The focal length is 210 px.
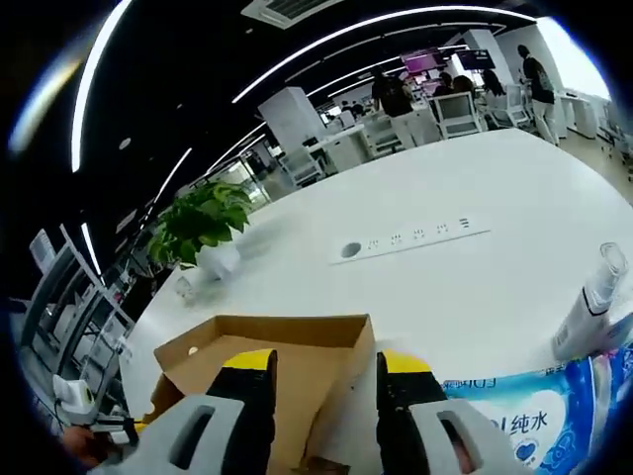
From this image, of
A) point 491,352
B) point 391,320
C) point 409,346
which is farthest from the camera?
point 391,320

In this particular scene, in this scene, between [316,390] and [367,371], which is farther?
[367,371]

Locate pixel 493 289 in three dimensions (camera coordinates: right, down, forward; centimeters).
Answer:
(20.1, 4.3, 19.0)

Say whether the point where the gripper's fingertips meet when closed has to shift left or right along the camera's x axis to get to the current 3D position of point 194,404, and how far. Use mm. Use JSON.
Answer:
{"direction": "left", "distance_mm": 58}

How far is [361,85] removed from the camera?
4423 mm

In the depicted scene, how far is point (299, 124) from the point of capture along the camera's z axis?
14.820ft

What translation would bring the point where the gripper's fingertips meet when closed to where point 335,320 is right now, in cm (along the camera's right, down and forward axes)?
(0.0, 1.8, 9.5)

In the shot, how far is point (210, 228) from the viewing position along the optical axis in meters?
0.525

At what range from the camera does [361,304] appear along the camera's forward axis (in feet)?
0.944

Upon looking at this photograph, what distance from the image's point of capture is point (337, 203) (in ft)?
2.067

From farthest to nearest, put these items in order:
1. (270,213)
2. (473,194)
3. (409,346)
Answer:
1. (270,213)
2. (473,194)
3. (409,346)

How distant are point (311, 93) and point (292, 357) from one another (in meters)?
6.470

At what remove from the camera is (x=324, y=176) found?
3.084 m

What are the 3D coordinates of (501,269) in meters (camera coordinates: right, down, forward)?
(0.227, 0.021, 0.199)

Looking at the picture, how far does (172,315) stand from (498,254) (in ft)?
3.223

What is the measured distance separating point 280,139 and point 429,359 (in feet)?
18.763

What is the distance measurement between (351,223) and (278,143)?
568.5cm

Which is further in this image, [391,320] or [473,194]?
[473,194]

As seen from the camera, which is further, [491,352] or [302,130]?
[302,130]

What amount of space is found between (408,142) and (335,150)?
1.059 meters

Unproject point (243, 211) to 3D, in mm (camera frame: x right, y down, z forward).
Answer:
(-240, -124, 570)

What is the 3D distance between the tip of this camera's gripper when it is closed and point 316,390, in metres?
0.083

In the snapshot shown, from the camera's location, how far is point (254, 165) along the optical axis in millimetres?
5313

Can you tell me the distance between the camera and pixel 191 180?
189.79 inches

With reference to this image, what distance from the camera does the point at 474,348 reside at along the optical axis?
158 millimetres

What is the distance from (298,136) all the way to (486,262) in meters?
5.469

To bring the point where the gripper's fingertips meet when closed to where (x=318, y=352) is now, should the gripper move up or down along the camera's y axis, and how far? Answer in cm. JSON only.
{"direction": "down", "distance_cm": 6.5}
